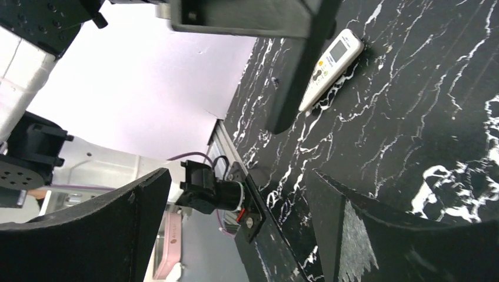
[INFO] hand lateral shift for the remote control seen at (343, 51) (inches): right: 5.5
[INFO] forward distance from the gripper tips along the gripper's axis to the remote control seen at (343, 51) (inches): 9.3
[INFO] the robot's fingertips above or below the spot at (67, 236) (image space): above
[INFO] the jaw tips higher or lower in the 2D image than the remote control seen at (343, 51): lower
